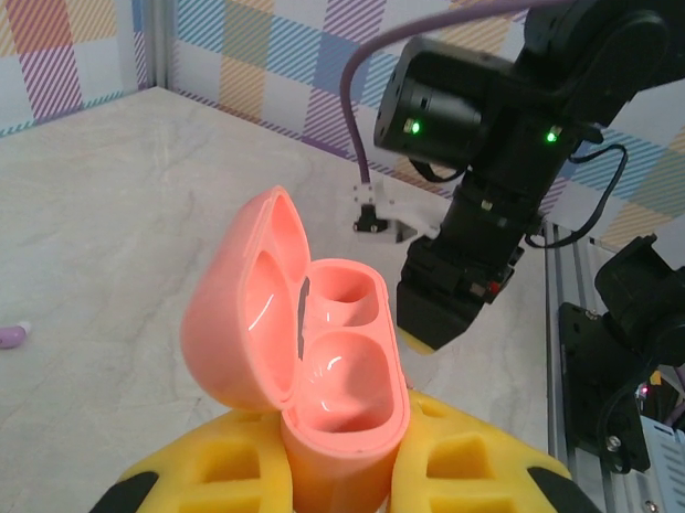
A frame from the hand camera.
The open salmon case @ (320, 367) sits 82 millimetres from the camera.
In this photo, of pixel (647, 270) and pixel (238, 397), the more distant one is pixel (647, 270).
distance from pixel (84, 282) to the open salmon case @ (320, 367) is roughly 391 millimetres
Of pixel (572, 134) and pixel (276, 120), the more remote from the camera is pixel (276, 120).
